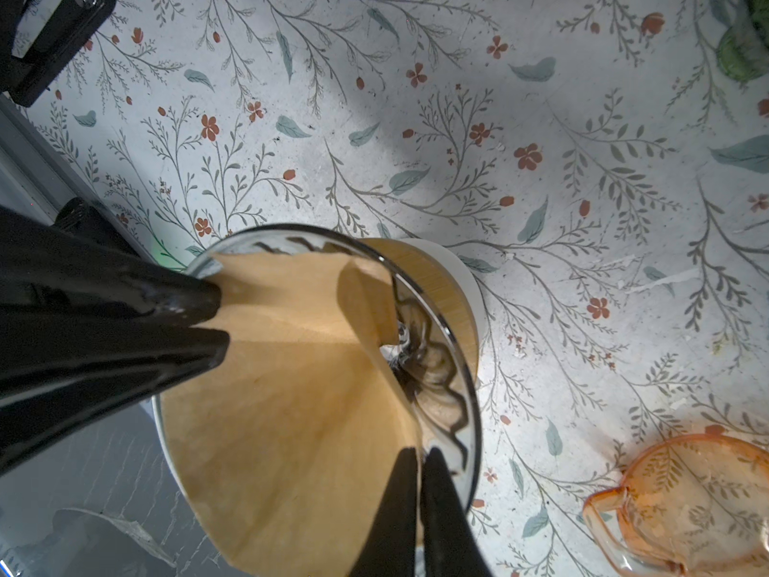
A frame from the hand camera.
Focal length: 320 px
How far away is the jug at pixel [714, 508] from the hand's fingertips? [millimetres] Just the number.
246
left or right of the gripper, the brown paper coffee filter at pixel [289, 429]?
left
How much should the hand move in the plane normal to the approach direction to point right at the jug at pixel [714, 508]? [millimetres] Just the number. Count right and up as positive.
[196, -134]
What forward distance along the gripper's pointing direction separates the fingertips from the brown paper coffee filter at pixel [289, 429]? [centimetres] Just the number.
2.7
